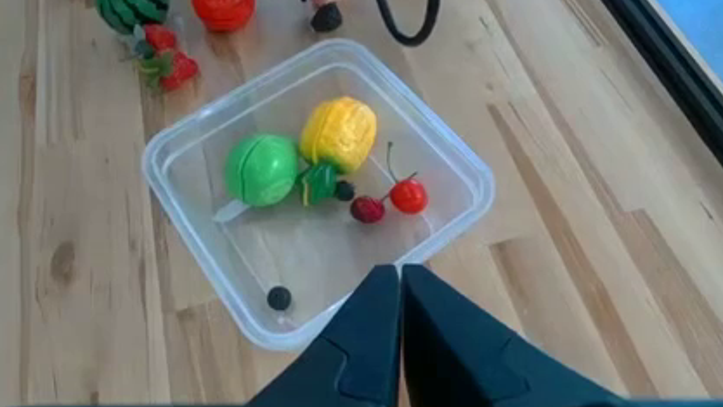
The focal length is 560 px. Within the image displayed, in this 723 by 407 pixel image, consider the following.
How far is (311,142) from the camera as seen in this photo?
1.287 feet

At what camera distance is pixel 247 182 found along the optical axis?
379mm

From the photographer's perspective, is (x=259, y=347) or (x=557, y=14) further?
(x=557, y=14)

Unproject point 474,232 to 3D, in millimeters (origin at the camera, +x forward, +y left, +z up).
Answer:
(394, -78, -20)

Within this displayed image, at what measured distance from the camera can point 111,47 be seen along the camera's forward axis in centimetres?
48.9

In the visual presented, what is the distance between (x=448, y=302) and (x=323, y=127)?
12.22 inches

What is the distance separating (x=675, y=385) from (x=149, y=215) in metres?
0.36

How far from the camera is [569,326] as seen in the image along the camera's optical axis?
1.184 feet

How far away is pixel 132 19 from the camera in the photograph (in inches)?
17.95

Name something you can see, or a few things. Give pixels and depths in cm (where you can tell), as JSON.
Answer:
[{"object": "clear tupperware", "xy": [175, 155]}, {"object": "green fruit", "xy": [262, 167], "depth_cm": 37.4}]

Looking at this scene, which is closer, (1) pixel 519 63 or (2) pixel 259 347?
(2) pixel 259 347

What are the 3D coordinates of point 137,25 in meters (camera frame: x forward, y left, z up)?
(0.459, 0.187, 0.149)

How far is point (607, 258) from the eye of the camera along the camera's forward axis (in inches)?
15.01

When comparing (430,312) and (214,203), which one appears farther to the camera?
(214,203)

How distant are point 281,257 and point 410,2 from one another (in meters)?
0.27

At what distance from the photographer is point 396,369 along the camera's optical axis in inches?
2.73

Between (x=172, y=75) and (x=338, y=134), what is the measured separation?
16.3 cm

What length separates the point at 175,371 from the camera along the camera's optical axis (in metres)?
0.35
